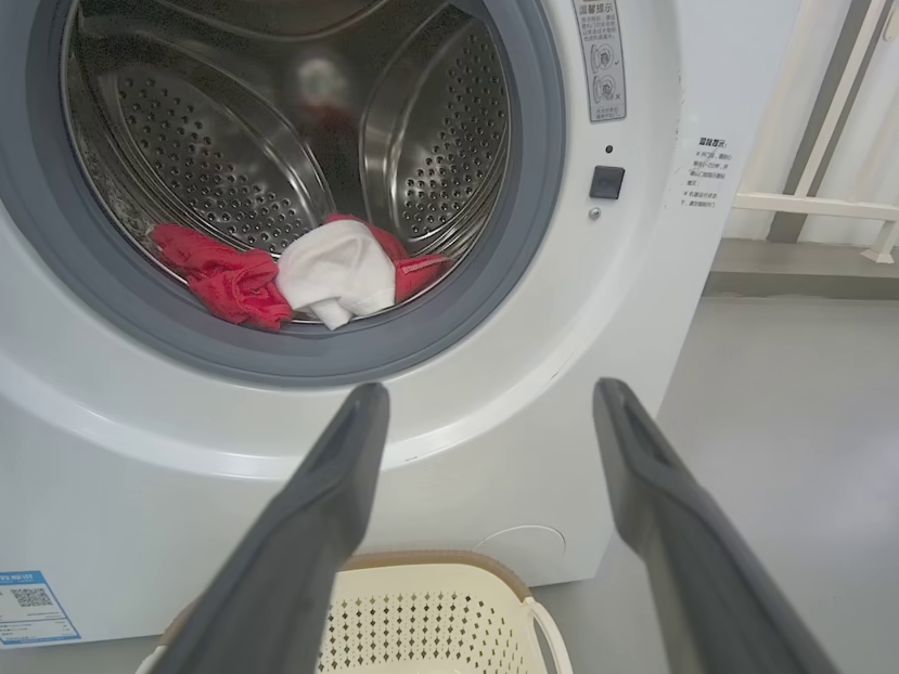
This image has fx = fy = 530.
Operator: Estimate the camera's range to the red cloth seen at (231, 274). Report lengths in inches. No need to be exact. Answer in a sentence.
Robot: The depth at the red cloth seen at (231, 274) is 16 inches.
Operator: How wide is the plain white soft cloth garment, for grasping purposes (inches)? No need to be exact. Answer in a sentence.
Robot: The plain white soft cloth garment is roughly 3 inches across.
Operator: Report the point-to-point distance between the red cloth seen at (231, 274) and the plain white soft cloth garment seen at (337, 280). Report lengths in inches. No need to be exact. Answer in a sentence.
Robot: In the real scene, the red cloth seen at (231, 274) and the plain white soft cloth garment seen at (337, 280) are separated by 3 inches, point to point.
